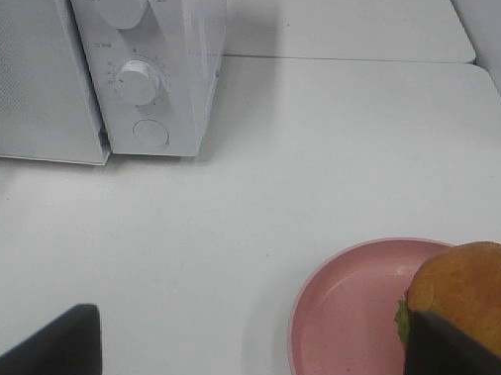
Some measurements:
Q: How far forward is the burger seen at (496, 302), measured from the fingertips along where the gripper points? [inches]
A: Ignoring sideways offset, the burger seen at (496, 302) is ahead of the fingertips along the gripper's pointing direction by 6.0 inches.
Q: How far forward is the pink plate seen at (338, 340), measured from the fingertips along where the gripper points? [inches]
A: Ignoring sideways offset, the pink plate seen at (338, 340) is ahead of the fingertips along the gripper's pointing direction by 8.6 inches.
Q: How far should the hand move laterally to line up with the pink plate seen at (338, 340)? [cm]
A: The left/right gap between the gripper fingers and the pink plate seen at (338, 340) measures 6.6 centimetres right.
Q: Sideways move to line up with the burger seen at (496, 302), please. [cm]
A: The horizontal offset in the image from the tool tip to the burger seen at (496, 302) is 14.3 centimetres right.
